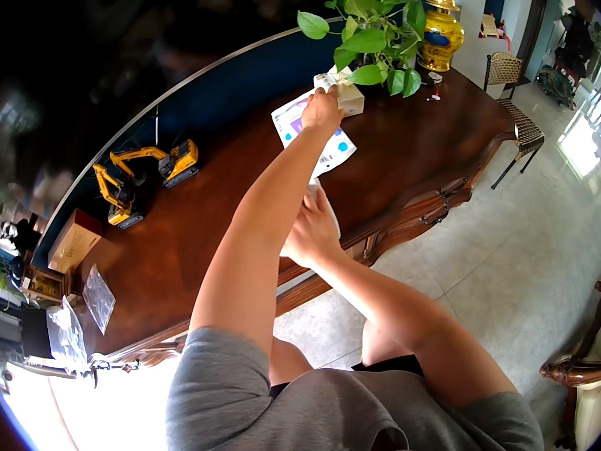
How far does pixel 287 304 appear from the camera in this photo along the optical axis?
78.9cm

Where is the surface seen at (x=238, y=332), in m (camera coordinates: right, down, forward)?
(-0.059, 0.100, 0.195)

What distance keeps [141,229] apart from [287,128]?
1.687 ft

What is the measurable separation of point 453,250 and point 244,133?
0.914 meters

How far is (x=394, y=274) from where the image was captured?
0.877 metres

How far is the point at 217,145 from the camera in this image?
58.4 centimetres

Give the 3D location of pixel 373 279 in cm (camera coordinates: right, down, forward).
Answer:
(11.5, 8.6, 34.7)

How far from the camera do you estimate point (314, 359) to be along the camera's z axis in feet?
2.672

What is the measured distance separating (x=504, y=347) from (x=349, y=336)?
30.32 inches

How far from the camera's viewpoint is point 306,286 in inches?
29.43

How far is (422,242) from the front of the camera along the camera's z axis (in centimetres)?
87.5

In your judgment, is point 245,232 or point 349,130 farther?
point 349,130

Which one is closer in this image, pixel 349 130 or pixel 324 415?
pixel 324 415

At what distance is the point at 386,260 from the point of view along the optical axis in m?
0.902

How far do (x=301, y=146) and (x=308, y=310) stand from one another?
712 mm

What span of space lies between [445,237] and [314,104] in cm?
79.8

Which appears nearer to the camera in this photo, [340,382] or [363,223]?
[340,382]

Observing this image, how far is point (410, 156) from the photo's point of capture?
0.512 metres

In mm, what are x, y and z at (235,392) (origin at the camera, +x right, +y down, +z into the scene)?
(-55, 135, 146)

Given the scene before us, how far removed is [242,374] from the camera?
164 millimetres

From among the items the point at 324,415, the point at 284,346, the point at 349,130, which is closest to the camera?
the point at 324,415

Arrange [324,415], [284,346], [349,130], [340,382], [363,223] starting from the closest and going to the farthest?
[324,415], [340,382], [363,223], [349,130], [284,346]

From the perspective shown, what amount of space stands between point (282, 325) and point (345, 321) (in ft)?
0.848
